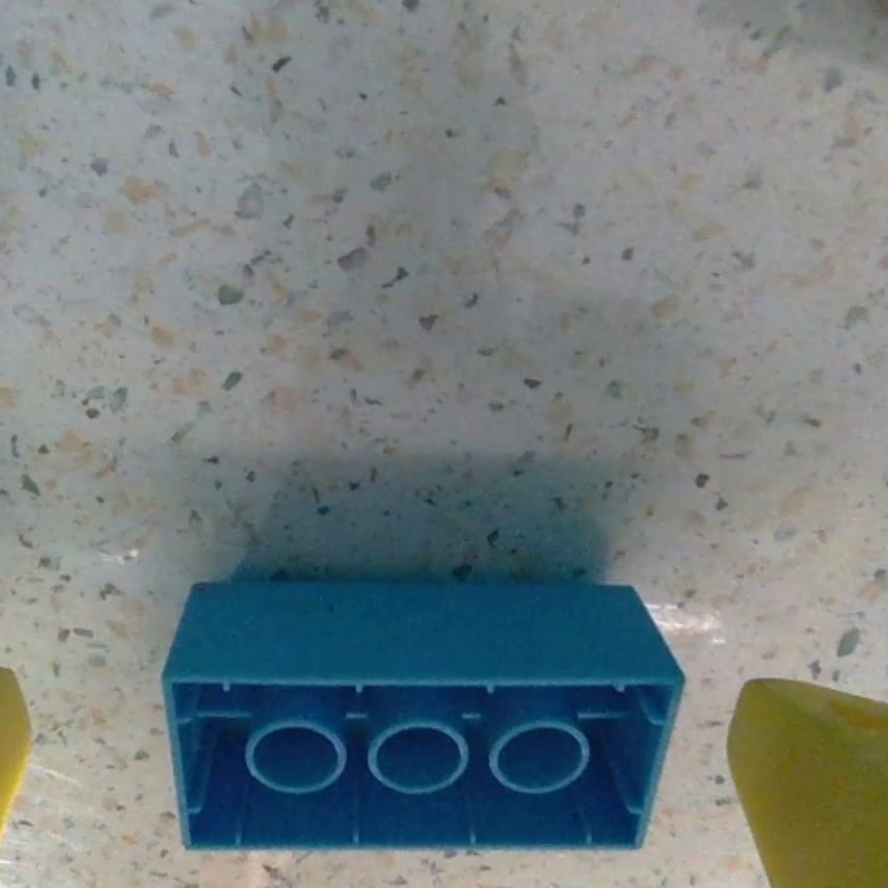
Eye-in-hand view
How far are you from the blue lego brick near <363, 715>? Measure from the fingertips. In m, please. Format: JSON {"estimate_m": 0.005}
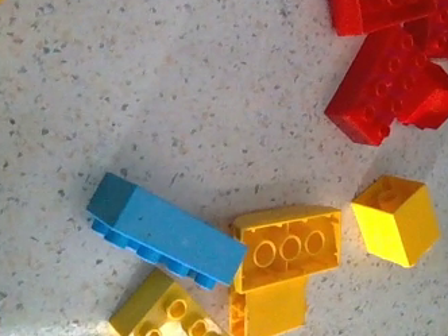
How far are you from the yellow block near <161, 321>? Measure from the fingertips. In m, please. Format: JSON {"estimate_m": 0.147}
